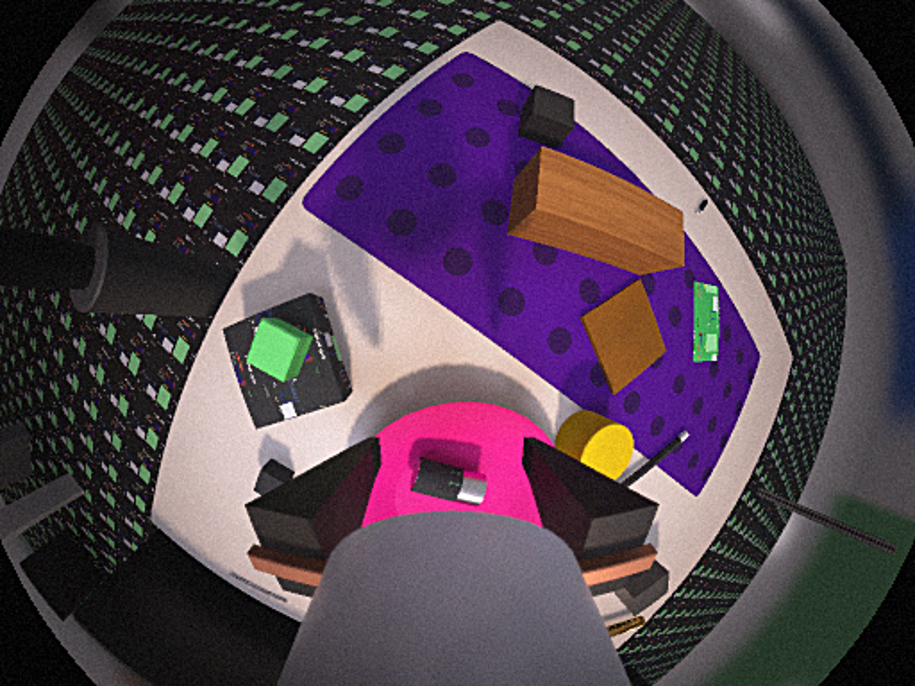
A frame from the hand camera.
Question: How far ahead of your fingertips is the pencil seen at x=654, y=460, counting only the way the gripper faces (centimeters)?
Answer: About 8.2 cm, forward only.

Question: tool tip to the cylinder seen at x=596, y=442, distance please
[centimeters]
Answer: The fingertips are 10.9 cm from the cylinder seen at x=596, y=442.

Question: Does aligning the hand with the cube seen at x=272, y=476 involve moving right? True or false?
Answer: false

